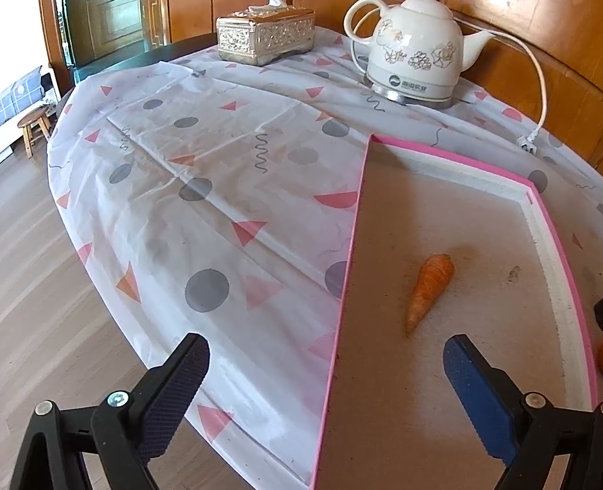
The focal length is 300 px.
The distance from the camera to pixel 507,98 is 40 cm.
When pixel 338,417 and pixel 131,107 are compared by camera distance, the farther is pixel 131,107.
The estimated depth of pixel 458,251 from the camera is 22 cm.
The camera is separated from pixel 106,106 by 38 cm.
